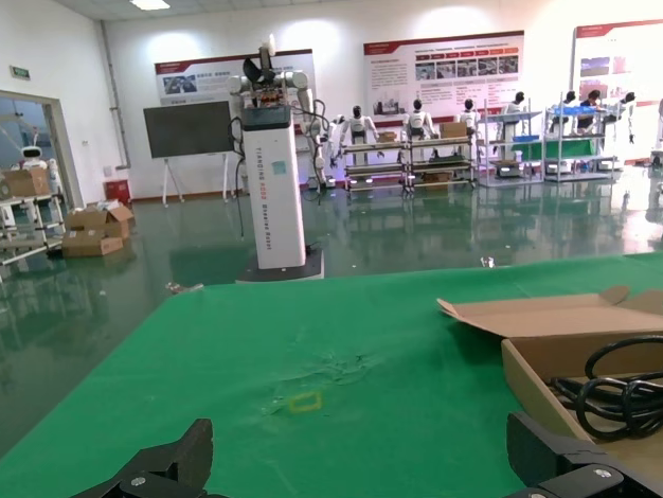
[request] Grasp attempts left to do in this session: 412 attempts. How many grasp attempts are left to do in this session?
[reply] 412 attempts
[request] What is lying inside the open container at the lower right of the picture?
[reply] Coiled black cable
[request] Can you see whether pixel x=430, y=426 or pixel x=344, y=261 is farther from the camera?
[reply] pixel x=344, y=261
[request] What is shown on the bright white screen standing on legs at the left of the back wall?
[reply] The screen standing on legs is dark, not bright white, and shows no visible picture.
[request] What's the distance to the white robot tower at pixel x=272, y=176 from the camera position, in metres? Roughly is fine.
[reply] about 2.7 metres
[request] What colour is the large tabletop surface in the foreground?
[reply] Green
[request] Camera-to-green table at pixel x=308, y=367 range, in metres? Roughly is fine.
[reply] about 0.6 metres
